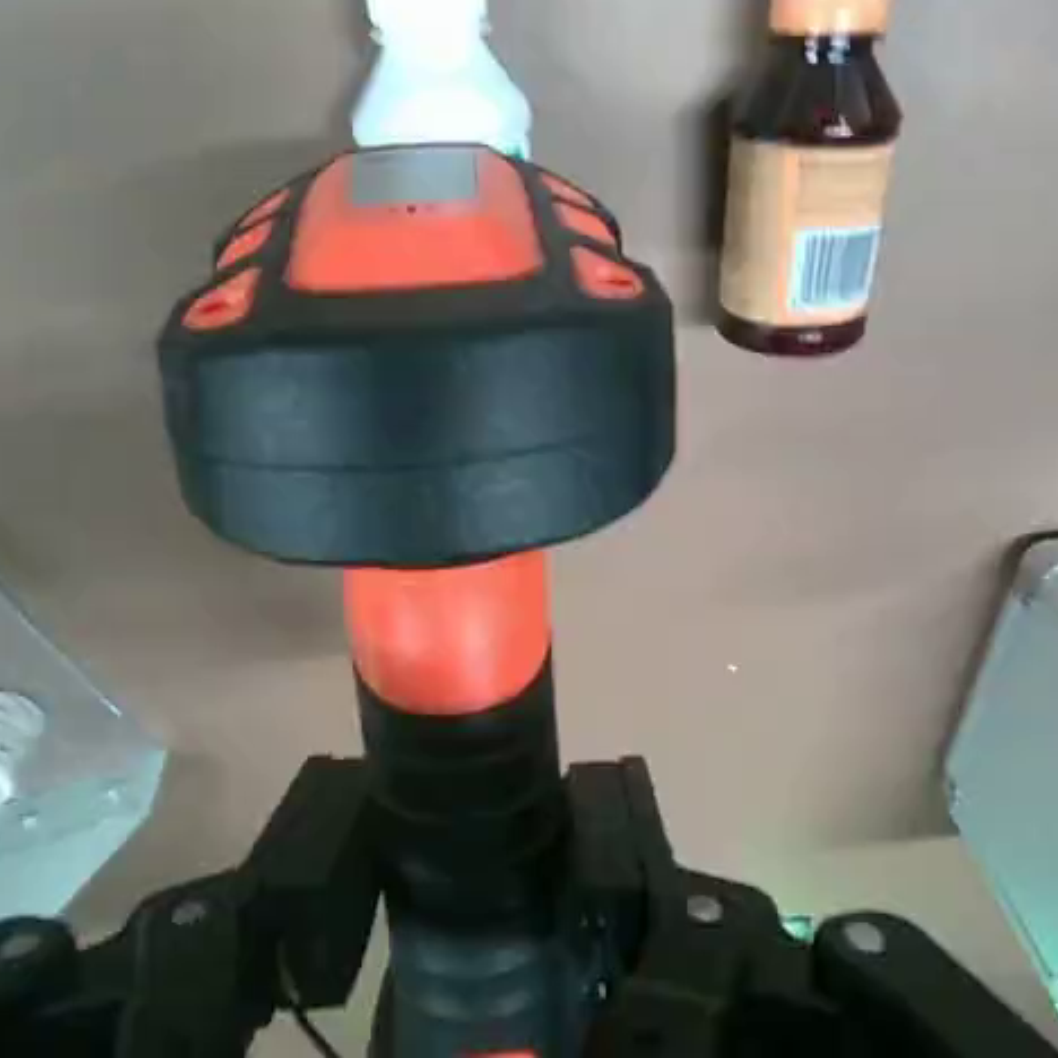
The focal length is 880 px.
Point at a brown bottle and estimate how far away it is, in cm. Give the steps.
Position in the image: (819, 114)
Endpoints: (730, 155), (888, 168)
Size in pixels = √((888 − 730)² + (168 − 155)²) = 159 px
Actual size ≈ 4.1 cm
Distance from the camera = focal length × actual size ÷ size in pixels = 880 × 4.1 ÷ 159 = 22.7 cm
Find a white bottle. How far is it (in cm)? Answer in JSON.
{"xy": [437, 87], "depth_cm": 21.0}
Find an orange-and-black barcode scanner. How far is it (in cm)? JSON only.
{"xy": [421, 356], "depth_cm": 7.9}
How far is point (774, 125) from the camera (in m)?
0.23
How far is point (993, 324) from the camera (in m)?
0.30
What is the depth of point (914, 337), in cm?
29.8
